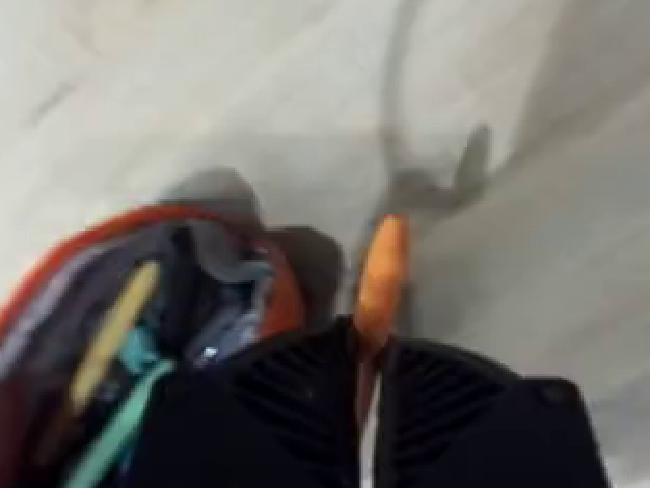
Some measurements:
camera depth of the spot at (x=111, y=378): 0.321 m
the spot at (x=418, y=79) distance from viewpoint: 0.290 m
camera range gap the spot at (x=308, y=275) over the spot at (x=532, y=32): 0.043 m
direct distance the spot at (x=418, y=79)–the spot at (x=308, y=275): 0.091 m
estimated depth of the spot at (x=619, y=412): 0.293 m
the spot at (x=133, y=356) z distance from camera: 0.316 m
